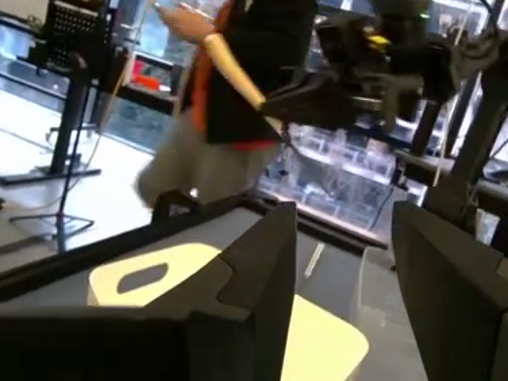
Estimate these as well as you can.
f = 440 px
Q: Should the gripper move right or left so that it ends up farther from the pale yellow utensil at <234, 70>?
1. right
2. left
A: 1
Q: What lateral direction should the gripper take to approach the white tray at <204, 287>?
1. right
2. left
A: 2
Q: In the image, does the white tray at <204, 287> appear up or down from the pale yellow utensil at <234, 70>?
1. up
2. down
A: 2
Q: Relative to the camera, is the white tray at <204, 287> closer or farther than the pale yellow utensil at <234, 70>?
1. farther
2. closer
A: 2
